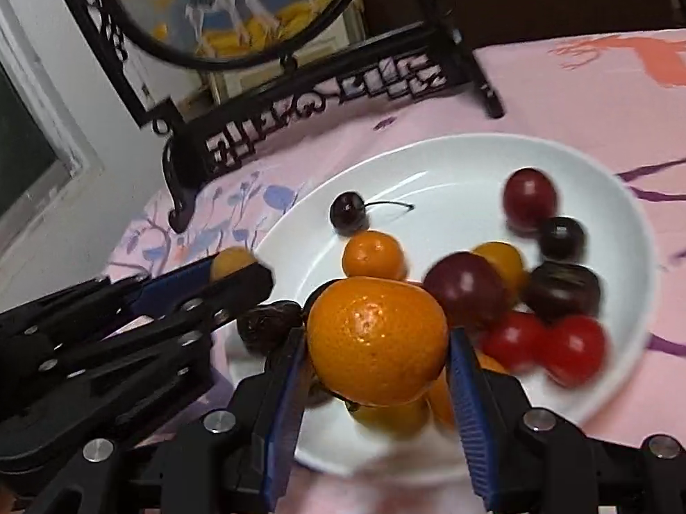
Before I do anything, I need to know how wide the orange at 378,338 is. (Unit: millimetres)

39 mm

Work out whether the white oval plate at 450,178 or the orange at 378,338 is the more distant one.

the white oval plate

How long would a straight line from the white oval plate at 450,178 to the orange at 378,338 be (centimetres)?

23.3 cm

